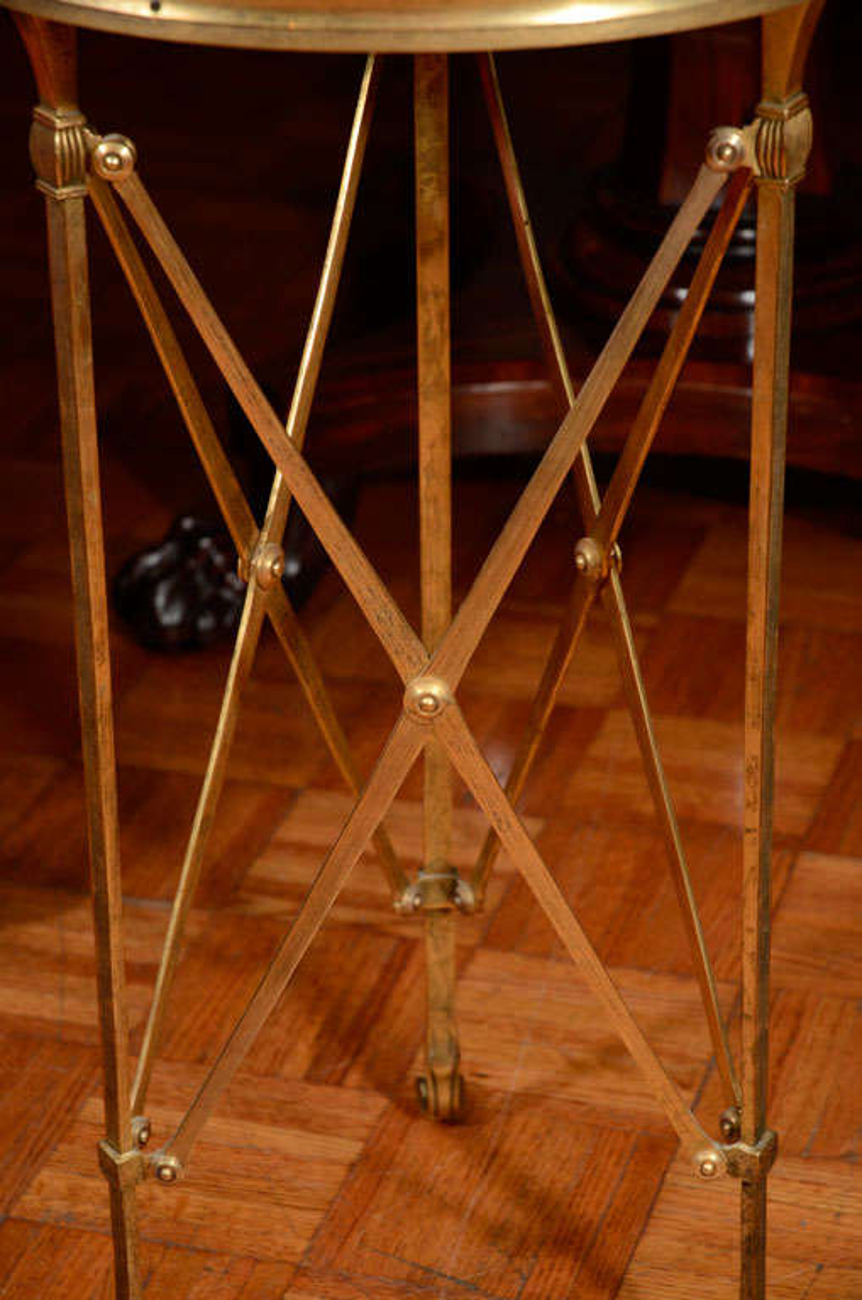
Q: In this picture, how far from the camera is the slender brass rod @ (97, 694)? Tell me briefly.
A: The range from the camera to the slender brass rod @ (97, 694) is 154.6 cm.
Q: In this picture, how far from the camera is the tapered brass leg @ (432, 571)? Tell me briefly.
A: The range from the camera to the tapered brass leg @ (432, 571) is 170.3 cm.
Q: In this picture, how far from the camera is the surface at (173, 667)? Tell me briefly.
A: The range from the camera to the surface at (173, 667) is 242.5 cm.
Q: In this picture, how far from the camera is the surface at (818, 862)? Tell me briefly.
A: The range from the camera to the surface at (818, 862) is 212.5 cm.
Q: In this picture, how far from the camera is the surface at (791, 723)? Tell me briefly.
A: The range from the camera to the surface at (791, 723) is 230.1 cm.
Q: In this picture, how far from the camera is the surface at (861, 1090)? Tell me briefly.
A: The range from the camera to the surface at (861, 1090) is 189.4 cm.
